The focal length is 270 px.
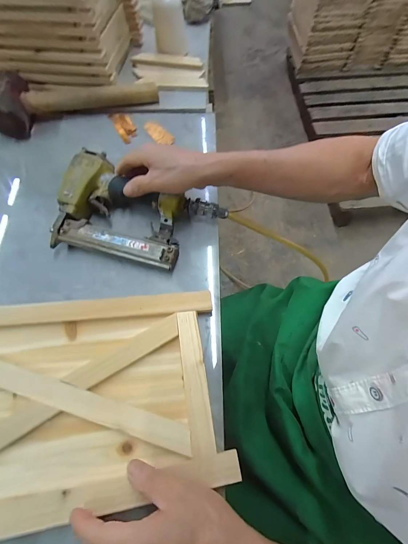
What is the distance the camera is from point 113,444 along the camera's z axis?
281 millimetres

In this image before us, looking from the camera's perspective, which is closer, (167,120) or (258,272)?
(167,120)

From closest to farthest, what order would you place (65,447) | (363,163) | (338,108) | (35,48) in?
(65,447) < (363,163) < (35,48) < (338,108)

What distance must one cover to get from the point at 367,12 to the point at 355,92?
29.1 centimetres

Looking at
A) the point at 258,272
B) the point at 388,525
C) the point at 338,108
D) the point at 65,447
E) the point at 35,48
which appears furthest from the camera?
the point at 338,108

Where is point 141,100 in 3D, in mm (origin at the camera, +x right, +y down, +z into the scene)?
(-114, -312, 489)

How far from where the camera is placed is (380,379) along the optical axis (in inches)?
9.15

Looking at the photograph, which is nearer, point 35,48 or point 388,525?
point 388,525

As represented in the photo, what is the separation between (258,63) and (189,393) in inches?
76.13

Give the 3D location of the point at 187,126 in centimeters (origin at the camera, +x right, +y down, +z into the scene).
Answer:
(-3.0, -26.1, 48.1)

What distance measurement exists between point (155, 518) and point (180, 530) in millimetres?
24

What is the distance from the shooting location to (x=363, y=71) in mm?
1379

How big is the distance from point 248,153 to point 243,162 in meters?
0.016

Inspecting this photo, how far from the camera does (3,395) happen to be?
0.299m

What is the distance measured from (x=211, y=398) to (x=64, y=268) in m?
0.259

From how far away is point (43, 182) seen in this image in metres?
0.433

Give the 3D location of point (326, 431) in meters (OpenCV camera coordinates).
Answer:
(0.155, 0.202, 0.340)

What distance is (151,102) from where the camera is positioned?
495 millimetres

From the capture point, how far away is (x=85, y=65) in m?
0.456

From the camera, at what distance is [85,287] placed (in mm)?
365

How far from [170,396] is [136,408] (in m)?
0.037

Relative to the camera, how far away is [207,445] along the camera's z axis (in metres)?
0.276
